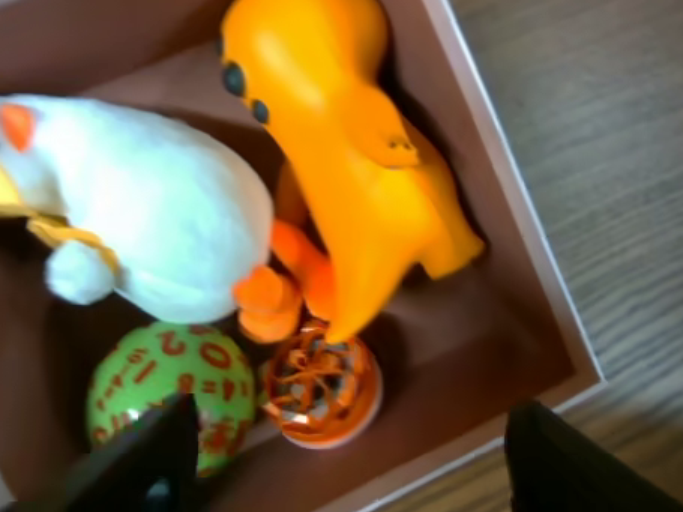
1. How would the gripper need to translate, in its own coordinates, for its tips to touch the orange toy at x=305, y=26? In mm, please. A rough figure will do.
Left 18 mm, up 66 mm, forward 123 mm.
